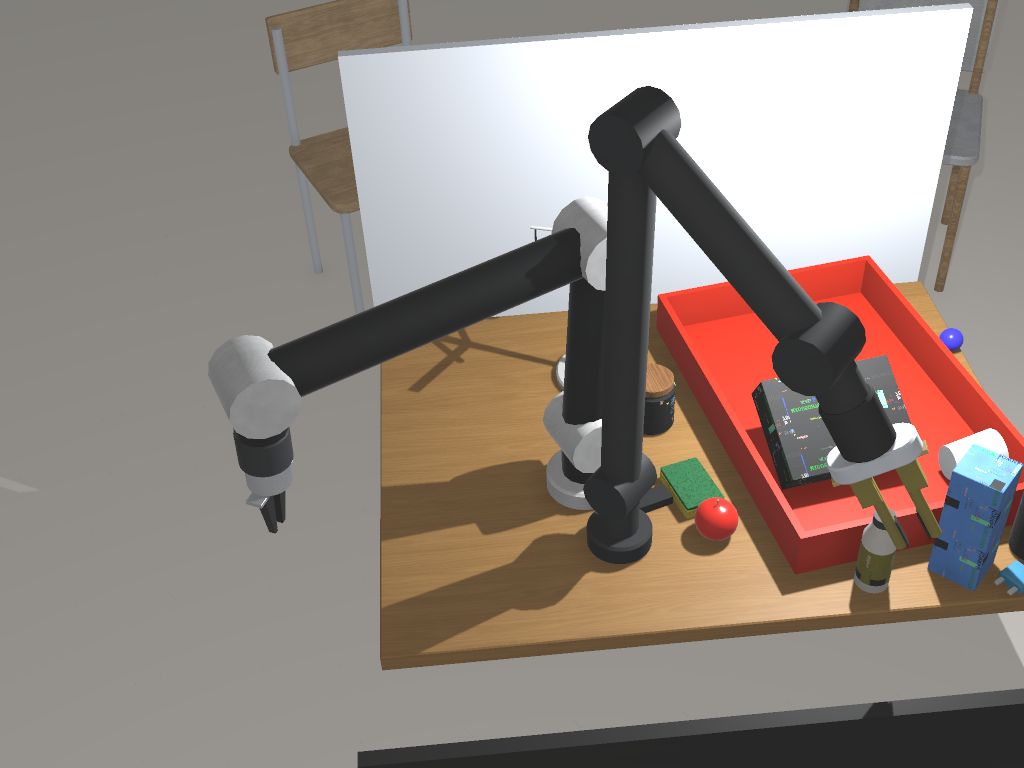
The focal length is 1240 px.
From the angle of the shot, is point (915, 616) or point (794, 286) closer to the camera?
point (794, 286)

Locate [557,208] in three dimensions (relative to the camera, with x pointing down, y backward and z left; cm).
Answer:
(-30.8, -216.7, -8.0)

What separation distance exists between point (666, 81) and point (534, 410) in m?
0.58

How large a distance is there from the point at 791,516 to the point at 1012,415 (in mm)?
1811

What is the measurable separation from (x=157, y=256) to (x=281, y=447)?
2695mm

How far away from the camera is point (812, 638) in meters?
2.76

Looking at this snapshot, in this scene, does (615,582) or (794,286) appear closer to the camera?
(794,286)

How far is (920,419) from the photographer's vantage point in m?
1.99

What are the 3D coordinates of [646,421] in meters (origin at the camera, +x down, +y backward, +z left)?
(0.060, -1.972, -0.215)

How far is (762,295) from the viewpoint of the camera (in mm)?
1330

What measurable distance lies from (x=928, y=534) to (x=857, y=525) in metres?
0.29

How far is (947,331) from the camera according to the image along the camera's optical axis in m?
2.11

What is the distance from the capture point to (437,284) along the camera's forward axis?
1565 mm

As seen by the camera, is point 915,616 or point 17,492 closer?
point 915,616

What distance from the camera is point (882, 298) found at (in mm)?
2181

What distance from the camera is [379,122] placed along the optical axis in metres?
2.03

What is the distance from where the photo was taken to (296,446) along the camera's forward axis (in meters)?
3.32
